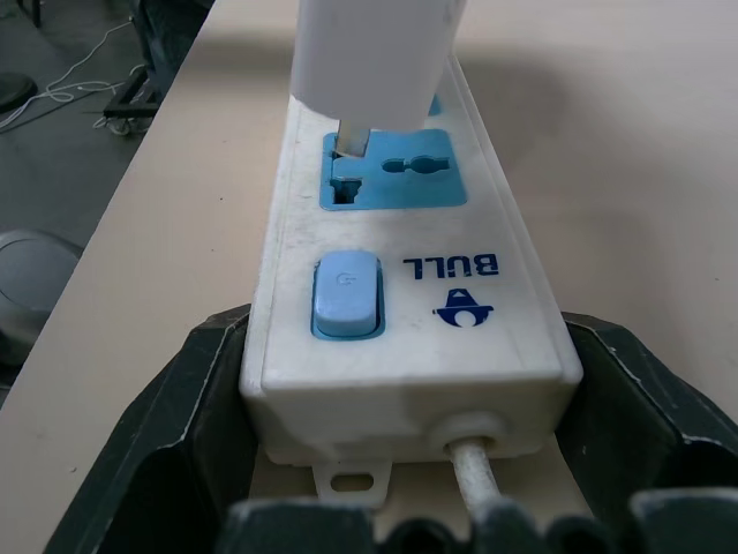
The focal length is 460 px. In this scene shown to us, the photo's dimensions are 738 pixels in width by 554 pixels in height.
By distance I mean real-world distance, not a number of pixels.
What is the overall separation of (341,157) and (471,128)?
3.6 centimetres

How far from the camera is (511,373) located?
7.0cm

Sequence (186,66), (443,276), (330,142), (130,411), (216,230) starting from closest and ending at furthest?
(130,411)
(443,276)
(330,142)
(216,230)
(186,66)

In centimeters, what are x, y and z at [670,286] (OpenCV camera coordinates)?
(8.8, 0.3, 13.0)

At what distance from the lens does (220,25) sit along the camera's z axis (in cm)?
28.3

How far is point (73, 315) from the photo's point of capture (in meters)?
0.123

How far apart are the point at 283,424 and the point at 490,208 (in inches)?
2.36

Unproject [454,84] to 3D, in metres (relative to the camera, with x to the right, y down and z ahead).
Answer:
(0.028, -0.059, 0.139)

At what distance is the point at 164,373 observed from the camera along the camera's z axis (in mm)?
67

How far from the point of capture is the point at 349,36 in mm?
64

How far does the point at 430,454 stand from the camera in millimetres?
83

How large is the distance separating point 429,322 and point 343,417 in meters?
0.021

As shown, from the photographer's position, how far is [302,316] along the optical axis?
0.079 m

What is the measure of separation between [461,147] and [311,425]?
7.6 cm

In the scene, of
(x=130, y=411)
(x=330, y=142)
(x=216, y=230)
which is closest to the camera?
(x=130, y=411)

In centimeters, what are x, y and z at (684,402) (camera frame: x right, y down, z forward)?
(4.4, 1.7, 6.1)

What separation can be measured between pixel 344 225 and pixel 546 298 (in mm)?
42

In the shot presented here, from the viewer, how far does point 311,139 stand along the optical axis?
0.118 metres

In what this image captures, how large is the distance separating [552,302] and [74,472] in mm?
101

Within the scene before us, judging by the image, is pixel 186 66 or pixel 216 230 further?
pixel 186 66

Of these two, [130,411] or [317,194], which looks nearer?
[130,411]

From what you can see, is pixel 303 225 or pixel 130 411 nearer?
pixel 130 411

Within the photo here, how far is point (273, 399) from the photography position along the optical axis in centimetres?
7.1
